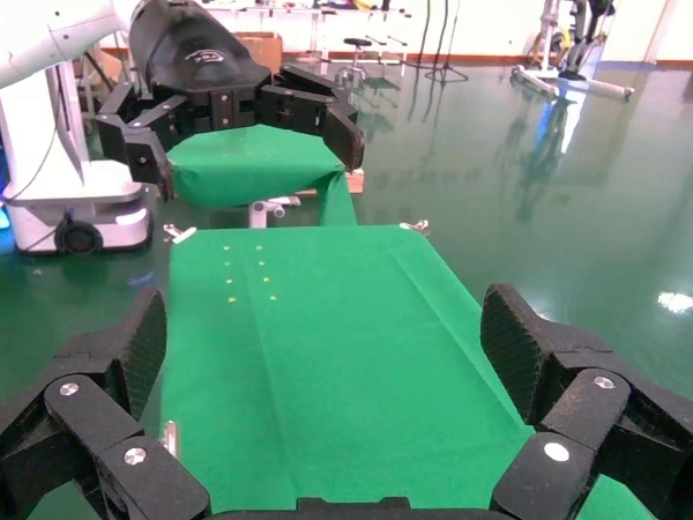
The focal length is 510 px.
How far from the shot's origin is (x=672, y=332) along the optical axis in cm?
195.3

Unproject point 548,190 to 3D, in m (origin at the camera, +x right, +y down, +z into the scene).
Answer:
(1.126, -0.393, 2.984)

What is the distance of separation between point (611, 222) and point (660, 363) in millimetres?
1055

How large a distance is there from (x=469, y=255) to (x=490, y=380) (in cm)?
159.7

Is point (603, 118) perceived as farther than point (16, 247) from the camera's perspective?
Yes

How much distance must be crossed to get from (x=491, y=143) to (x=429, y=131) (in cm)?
45.3

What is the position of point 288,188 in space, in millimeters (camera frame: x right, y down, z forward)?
(-198, -235, 1667)

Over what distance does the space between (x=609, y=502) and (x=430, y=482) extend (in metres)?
0.210

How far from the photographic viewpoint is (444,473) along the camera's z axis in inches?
25.61

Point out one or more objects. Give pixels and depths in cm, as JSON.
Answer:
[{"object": "tabletop", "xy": [320, 346], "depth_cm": 84.8}]

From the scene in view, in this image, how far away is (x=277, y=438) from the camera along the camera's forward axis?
0.675 meters

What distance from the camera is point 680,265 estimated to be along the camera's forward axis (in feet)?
7.730

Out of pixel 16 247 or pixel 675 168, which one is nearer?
pixel 16 247

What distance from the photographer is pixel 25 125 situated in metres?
1.900

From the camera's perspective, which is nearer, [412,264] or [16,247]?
[412,264]

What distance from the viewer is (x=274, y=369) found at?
79.0cm

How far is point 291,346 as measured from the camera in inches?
33.16

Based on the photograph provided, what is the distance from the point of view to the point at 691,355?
72.81 inches
